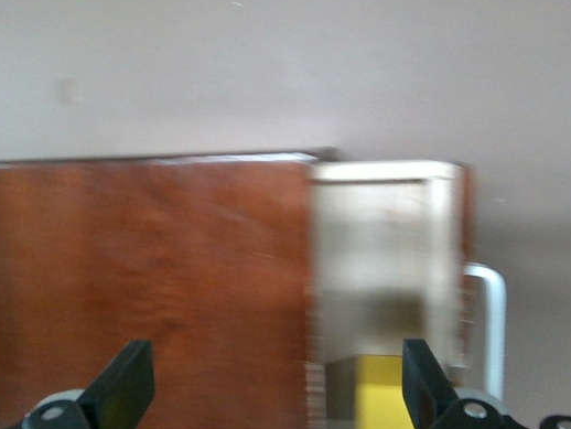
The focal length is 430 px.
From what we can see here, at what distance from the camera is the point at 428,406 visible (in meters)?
0.12

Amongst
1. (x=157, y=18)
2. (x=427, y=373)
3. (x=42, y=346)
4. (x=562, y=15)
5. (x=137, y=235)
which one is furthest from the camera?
(x=157, y=18)

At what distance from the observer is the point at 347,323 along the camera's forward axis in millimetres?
375

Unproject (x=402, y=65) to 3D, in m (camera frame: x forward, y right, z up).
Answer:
(0.442, 0.123, 0.157)

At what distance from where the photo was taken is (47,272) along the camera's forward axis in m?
0.31

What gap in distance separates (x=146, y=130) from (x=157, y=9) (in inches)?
5.40

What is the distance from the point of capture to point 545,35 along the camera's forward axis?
0.41 meters

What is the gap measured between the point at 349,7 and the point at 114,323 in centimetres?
37.7

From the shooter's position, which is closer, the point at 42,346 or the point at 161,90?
the point at 42,346

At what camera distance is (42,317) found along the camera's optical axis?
318 millimetres

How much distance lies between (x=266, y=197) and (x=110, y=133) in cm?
31.8

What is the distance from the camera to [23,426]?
0.10 m

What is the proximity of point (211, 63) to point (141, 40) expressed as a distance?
0.09 metres

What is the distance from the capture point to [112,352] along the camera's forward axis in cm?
31.3

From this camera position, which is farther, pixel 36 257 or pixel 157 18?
pixel 157 18

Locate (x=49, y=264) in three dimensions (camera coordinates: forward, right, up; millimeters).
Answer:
(310, -171, -36)

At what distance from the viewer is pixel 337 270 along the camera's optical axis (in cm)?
37.0

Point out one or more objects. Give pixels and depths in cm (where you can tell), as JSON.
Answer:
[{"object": "drawer", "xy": [381, 251]}, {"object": "yellow block", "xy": [387, 400], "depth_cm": 33.9}, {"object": "box", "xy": [146, 285], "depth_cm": 29.9}]
